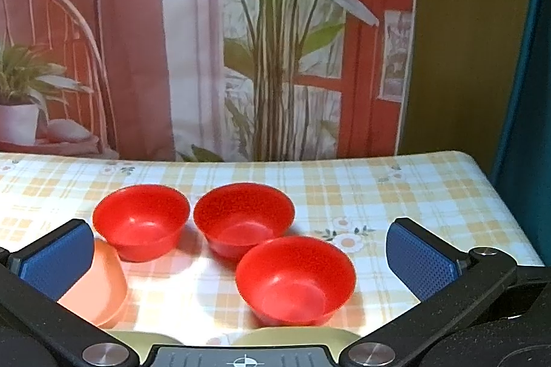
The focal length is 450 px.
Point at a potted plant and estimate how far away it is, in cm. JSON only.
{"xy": [10, 79], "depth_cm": 77.2}
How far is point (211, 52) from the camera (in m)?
0.723
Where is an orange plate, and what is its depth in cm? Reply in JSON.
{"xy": [97, 297], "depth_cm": 45.8}
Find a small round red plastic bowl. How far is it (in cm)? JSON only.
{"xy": [292, 281], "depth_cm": 47.0}
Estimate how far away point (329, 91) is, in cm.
72.7
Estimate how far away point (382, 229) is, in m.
0.553
